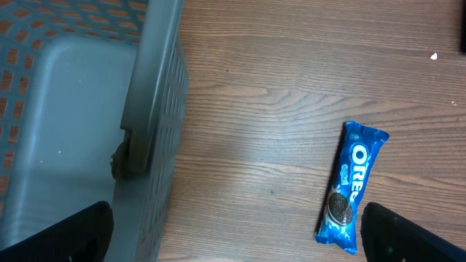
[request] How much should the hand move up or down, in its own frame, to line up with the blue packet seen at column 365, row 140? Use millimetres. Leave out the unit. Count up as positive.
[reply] -100
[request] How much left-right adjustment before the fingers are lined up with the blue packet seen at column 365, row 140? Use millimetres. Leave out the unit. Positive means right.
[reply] +202
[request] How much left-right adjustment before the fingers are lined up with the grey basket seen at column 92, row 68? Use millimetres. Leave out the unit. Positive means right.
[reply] -235
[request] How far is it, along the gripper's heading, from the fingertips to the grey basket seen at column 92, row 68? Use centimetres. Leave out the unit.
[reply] 32.2
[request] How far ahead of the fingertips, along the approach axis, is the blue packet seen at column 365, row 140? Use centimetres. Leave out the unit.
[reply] 25.0
